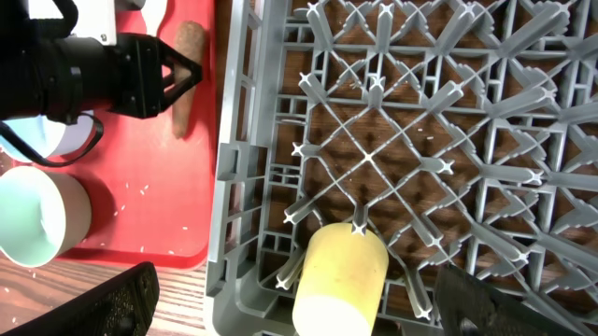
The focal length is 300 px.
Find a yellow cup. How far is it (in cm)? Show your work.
Location: (341, 274)
Endpoints: (301, 274), (381, 292)
Apparent span = sqrt((381 - 301)^2 + (292 - 274)^2) = 82 px
True span ≈ 5.7 cm
Distance = focal length * true span / apparent span = 300 * 5.7 / 82 = 20.9 cm
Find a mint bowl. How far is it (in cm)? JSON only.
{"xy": [34, 219], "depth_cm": 39.4}
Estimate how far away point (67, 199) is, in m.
0.350
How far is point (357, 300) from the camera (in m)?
0.187
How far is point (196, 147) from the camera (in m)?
0.344
